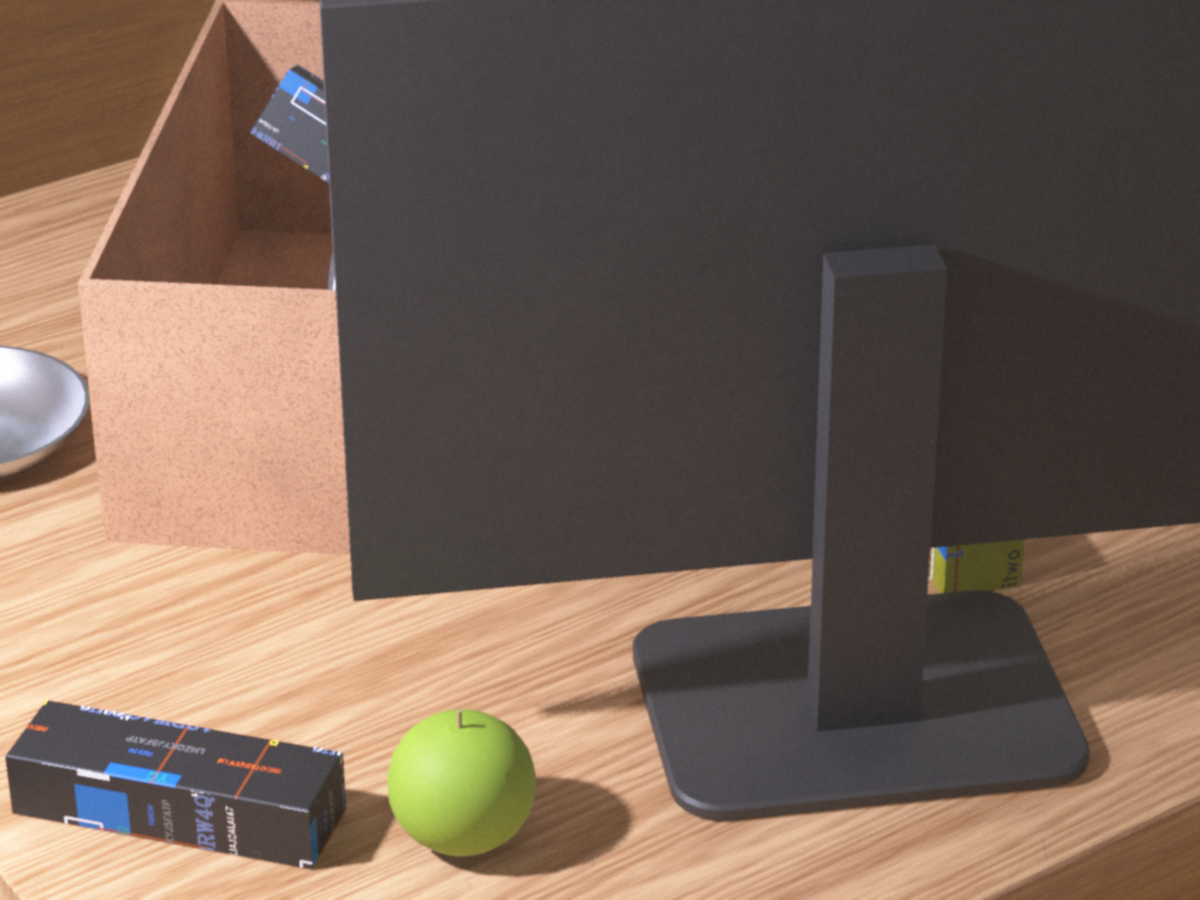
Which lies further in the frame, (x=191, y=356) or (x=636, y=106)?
(x=191, y=356)

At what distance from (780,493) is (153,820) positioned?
0.355 meters

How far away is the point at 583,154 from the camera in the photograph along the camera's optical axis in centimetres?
151.0

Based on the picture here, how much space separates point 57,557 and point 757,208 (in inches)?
20.40

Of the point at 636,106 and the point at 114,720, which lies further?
the point at 114,720

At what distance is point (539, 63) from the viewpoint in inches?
58.34

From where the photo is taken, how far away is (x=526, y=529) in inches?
63.62

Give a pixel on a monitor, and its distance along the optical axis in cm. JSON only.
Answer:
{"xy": [772, 344], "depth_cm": 158.1}

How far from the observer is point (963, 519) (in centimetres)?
165.5

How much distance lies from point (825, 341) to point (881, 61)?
14.5 cm

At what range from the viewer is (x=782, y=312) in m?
1.573

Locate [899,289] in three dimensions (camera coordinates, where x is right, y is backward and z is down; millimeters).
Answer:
(144, -1545, -77)

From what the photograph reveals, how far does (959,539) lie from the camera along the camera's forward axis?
5.450ft

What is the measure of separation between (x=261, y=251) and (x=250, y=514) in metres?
0.353

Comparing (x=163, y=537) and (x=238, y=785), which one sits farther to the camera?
(x=163, y=537)

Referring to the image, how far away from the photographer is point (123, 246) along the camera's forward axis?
6.040 ft

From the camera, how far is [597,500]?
63.52 inches

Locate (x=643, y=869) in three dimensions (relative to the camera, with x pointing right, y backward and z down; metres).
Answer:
(0.022, -1.600, 0.208)
